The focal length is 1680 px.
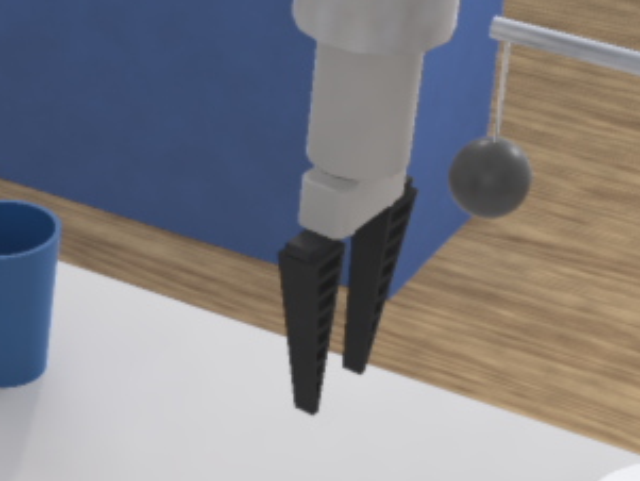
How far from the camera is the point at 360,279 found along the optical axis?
82.4 centimetres

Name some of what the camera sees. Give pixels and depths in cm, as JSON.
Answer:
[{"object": "ball", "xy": [490, 177], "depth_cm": 86.2}]

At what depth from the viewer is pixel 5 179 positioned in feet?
8.467

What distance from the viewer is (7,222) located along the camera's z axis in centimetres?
102.8

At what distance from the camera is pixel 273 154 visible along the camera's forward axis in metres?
2.318

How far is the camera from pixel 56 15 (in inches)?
94.27

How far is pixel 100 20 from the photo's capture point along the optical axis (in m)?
2.360

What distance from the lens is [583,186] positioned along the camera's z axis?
2668mm
